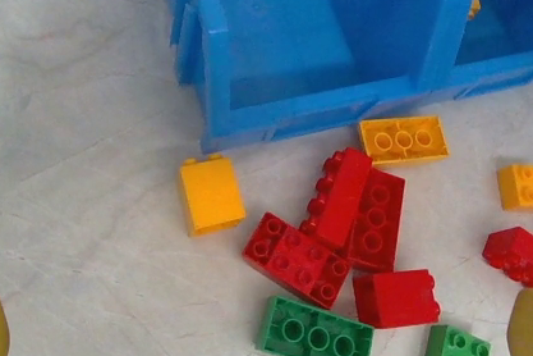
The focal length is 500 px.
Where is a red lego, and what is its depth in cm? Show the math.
Position in the image: (391, 299)
Edges: (356, 304), (432, 294)
Size in pixels = sqrt((432 - 356)**2 + (304 - 294)**2) = 77 px
True size ~ 4.6 cm
Depth = focal length * true size / size in pixels = 500 * 4.6 / 77 = 29.9 cm
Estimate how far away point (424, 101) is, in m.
0.357
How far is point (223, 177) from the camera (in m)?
0.303
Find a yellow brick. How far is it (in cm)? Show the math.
Position in the image: (210, 187)
Edges: (205, 161), (218, 229)
Size in pixels = sqrt((218 - 205)**2 + (229 - 161)**2) = 69 px
True size ~ 4.1 cm
Depth = focal length * true size / size in pixels = 500 * 4.1 / 69 = 29.7 cm
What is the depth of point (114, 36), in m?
0.357
